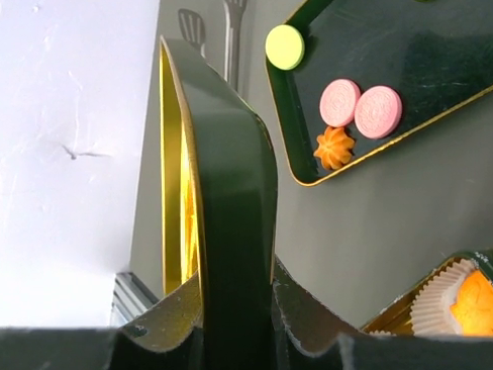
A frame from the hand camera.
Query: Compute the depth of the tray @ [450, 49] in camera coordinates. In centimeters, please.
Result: 30
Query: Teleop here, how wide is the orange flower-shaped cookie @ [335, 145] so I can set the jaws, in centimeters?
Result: 3
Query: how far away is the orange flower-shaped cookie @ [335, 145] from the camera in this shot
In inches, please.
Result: 15
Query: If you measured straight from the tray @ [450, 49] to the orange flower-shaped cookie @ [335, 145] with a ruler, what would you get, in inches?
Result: 5
